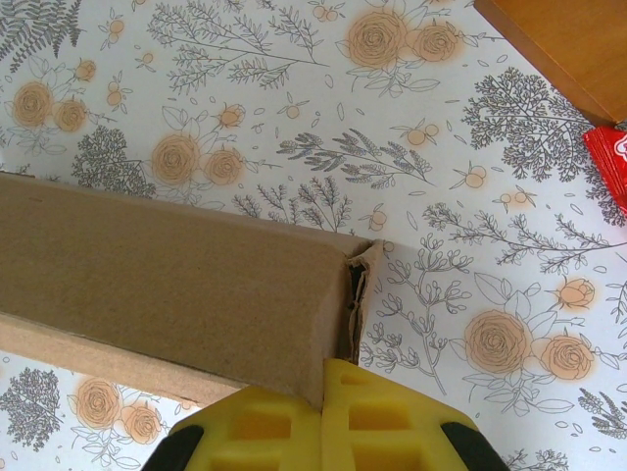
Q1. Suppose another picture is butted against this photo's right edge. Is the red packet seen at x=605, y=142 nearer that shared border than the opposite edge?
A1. yes

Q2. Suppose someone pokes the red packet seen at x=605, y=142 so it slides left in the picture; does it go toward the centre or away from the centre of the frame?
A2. toward the centre

